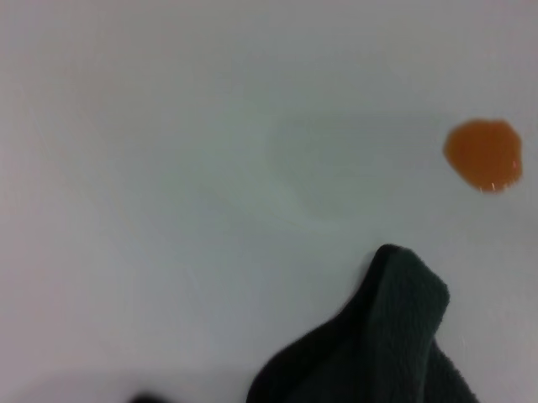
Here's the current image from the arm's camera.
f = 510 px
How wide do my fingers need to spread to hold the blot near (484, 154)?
4.0 cm, roughly.
